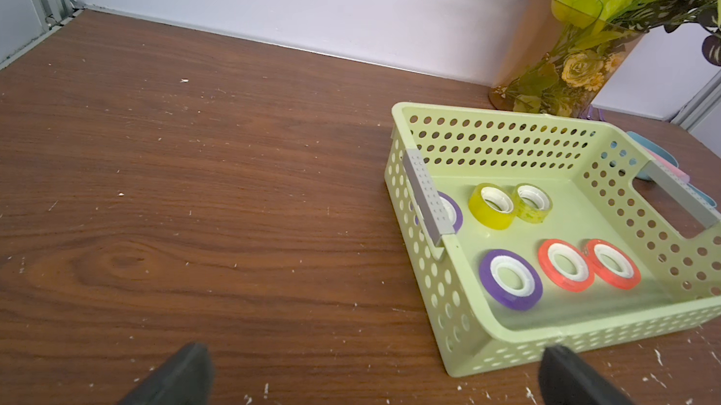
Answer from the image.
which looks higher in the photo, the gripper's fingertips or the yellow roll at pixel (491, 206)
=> the yellow roll at pixel (491, 206)
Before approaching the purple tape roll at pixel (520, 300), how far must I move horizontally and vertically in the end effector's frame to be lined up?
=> right 12.3 centimetres, down 13.6 centimetres
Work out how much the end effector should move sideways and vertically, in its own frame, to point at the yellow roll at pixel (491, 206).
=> right 11.6 centimetres, down 9.8 centimetres
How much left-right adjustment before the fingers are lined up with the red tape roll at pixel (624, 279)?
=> right 24.9 centimetres
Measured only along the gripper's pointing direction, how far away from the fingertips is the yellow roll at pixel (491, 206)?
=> ~21.7 centimetres
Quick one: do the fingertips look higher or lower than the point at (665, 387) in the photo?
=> higher
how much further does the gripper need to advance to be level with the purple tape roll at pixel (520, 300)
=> ~14.0 centimetres
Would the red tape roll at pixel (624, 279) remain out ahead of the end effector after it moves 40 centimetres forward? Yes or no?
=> no
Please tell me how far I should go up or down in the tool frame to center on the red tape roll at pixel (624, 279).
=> down 15.7 centimetres
